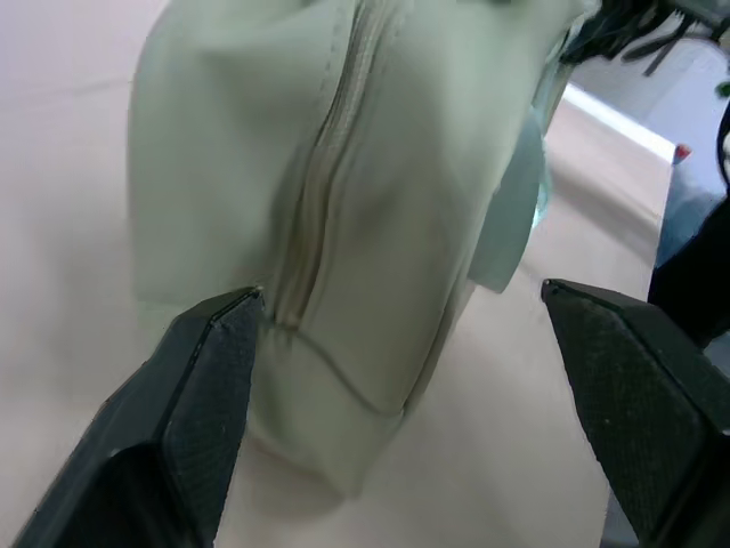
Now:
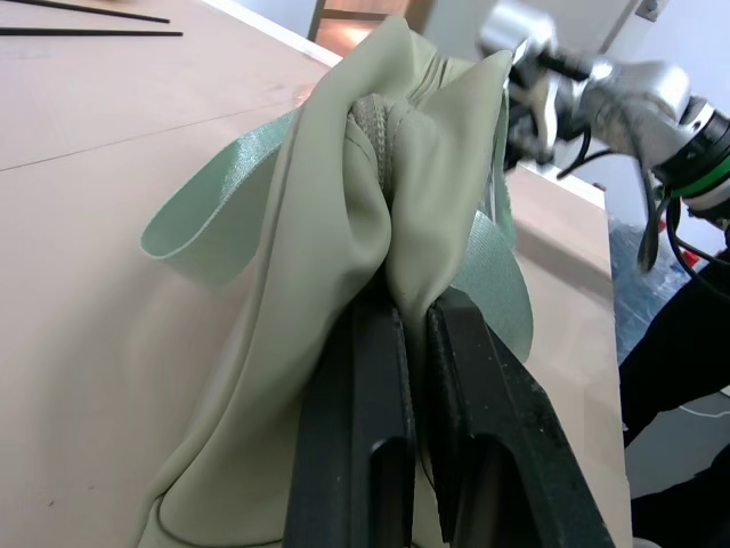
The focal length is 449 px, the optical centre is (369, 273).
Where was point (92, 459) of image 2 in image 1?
hidden
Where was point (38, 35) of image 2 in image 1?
out of view
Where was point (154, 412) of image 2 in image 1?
hidden
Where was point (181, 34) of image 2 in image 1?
out of view
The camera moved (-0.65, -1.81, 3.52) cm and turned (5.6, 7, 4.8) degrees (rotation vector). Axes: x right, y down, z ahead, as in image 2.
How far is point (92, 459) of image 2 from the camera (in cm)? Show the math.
Match in image 1: hidden, so can't triangulate
Depth by eye ~ 15.3 cm
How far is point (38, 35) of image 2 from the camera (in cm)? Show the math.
Match in image 1: out of view, so can't triangulate
Depth by eye ~ 39.7 cm
